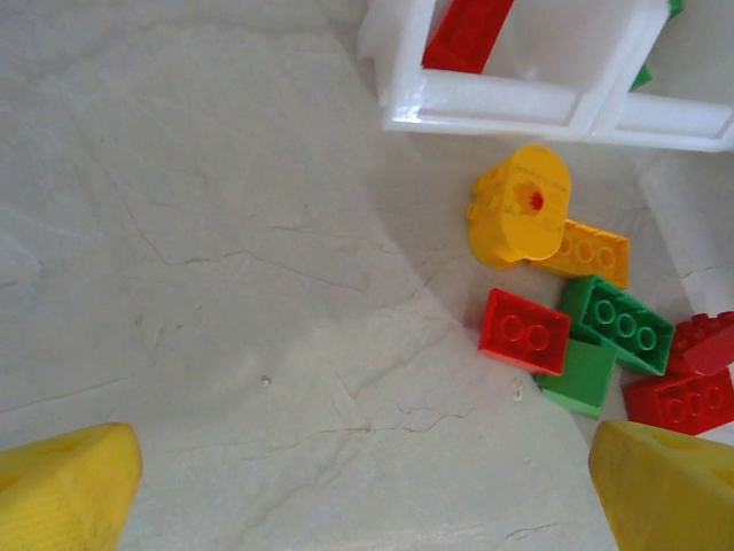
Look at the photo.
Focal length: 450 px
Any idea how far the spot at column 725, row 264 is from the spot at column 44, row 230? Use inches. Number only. 16.2
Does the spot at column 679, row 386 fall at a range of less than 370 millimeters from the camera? yes
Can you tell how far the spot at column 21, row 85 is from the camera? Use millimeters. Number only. 191
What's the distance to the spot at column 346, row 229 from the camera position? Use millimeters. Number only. 229
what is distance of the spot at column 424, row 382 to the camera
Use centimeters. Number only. 22.9
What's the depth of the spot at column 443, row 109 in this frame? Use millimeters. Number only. 215
